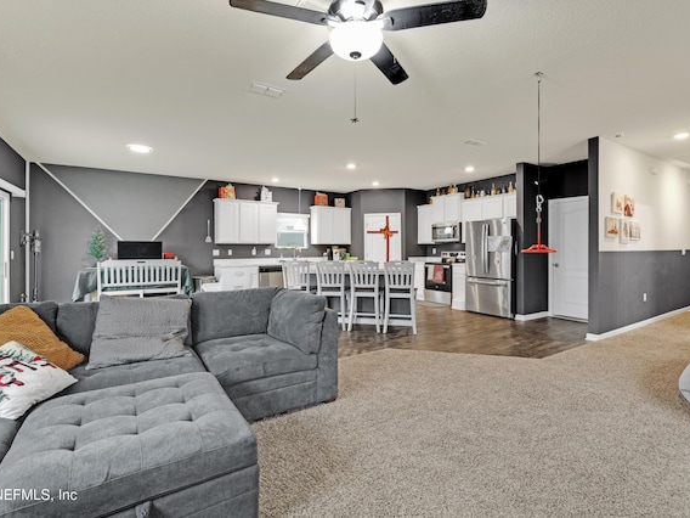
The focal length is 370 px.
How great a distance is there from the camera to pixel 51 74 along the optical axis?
9.56 ft

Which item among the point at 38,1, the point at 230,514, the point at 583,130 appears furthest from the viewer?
the point at 583,130

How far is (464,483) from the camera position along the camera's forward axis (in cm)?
182

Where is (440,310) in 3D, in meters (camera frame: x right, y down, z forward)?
(1.80, 0.98, 7.13)

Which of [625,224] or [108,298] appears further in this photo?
[625,224]

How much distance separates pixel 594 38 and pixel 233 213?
241 inches

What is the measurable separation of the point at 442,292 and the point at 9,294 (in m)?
7.23

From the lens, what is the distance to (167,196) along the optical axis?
6752 mm

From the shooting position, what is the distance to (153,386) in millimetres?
1833

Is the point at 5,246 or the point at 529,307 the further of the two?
the point at 529,307

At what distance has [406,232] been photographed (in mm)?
8428

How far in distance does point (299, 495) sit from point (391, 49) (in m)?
2.78

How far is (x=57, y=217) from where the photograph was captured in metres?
5.90

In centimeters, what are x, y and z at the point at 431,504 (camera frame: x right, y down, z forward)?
(38, 108, 167)

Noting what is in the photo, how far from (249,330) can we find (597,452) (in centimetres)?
238

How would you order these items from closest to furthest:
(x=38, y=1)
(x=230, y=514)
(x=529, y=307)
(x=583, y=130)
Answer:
(x=230, y=514) < (x=38, y=1) < (x=583, y=130) < (x=529, y=307)

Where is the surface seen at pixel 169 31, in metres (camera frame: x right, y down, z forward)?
(-1.13, -1.46, 2.37)

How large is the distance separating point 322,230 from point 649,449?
22.4 ft

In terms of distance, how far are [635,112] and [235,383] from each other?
4589 millimetres

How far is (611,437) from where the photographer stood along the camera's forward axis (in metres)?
2.32

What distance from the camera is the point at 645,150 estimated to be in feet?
17.8

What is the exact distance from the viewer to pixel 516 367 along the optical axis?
3.63 meters

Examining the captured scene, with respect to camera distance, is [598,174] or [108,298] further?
[598,174]
